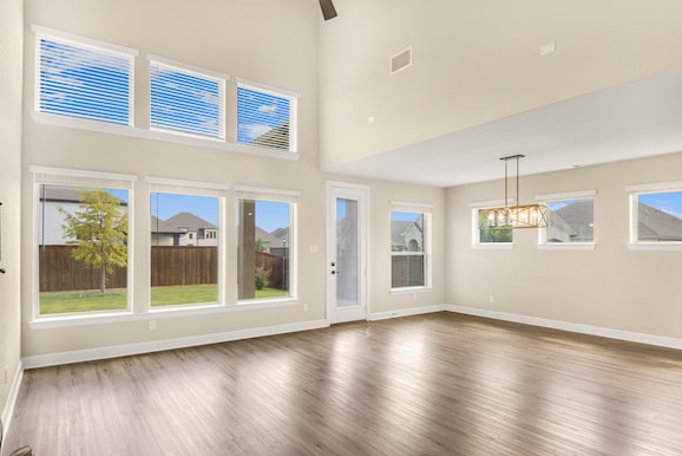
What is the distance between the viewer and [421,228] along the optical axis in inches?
332

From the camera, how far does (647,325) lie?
560 cm

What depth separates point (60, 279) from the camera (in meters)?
4.70

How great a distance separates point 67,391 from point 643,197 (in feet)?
25.4

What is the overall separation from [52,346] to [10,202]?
2.00 meters

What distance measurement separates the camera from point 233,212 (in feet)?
19.4

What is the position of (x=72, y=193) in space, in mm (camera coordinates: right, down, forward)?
(-3337, -432, 4782)

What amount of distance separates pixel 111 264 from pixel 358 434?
12.9ft

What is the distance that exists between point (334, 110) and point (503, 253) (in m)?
4.21

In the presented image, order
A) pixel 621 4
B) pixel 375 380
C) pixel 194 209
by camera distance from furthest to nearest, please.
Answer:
pixel 194 209
pixel 375 380
pixel 621 4

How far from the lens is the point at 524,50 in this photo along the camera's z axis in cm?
375

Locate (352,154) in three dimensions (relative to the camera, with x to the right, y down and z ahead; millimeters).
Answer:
(174, -1155, 6073)

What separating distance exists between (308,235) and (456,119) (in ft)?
10.6

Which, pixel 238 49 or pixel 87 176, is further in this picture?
pixel 238 49

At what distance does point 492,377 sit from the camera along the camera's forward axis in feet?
13.8

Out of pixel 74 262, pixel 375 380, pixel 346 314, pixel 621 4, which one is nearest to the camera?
pixel 621 4

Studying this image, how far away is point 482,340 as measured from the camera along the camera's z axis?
5815 millimetres

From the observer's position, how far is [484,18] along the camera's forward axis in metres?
4.13

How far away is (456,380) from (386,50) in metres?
4.36

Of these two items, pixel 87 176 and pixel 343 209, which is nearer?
pixel 87 176

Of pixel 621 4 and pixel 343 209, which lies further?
pixel 343 209

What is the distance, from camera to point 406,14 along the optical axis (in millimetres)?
5115

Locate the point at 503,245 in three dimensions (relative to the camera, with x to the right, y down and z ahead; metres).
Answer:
(3.16, 0.33, 7.54)
